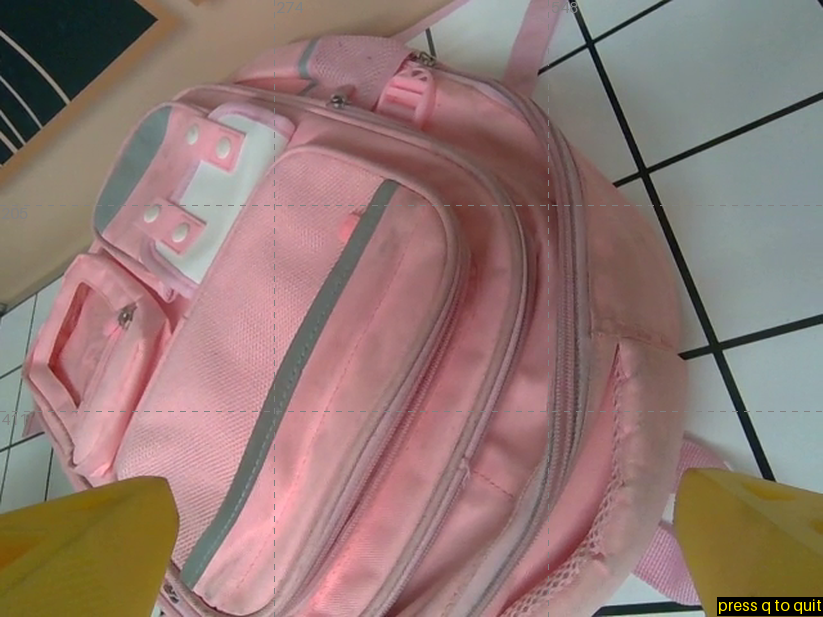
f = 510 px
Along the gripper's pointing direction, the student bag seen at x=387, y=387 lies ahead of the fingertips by 102mm.
